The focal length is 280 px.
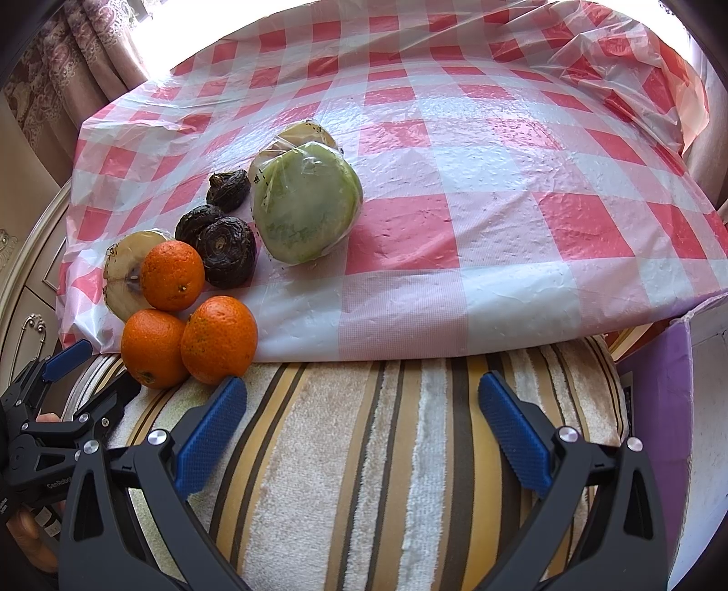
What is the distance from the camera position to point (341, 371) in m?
0.117

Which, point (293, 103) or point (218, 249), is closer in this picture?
point (218, 249)

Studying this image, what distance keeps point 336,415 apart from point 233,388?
0.136ft

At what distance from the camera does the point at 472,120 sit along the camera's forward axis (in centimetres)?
19.6

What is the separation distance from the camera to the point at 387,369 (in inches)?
4.53

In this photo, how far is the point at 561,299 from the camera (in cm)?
10.5

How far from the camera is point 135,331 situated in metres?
0.103

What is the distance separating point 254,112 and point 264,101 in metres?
0.051

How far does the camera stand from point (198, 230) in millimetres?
149

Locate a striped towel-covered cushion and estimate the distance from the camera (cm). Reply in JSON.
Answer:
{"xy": [364, 455], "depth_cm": 8.3}

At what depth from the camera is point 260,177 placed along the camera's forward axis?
0.135 metres

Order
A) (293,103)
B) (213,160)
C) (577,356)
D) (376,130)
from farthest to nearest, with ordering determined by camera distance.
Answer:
(293,103) → (213,160) → (376,130) → (577,356)

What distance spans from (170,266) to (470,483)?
15.7cm

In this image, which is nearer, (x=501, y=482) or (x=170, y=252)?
(x=501, y=482)

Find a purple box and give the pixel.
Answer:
[660, 396]

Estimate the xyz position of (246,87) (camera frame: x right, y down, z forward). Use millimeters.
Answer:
(-220, -399, 383)

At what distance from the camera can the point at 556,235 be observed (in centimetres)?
12.4

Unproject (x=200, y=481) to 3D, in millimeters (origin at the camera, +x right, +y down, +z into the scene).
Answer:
(-50, 56, 62)

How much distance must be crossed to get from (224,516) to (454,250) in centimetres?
15.3
